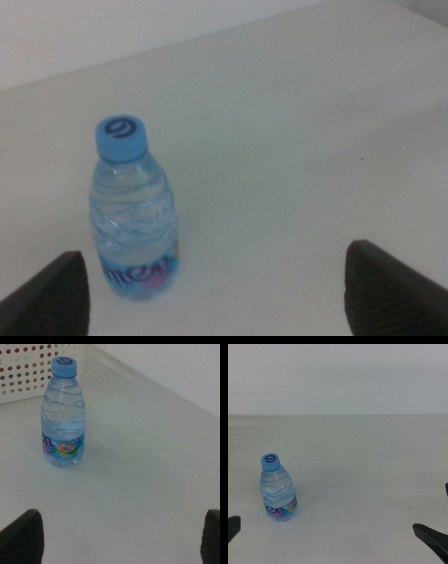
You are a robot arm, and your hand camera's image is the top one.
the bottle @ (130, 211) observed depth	292 mm.
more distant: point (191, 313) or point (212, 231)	Point (212, 231).
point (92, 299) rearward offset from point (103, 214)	63 mm.
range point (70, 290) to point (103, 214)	199 mm.
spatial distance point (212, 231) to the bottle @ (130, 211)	135 mm.
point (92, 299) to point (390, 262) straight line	310 mm.
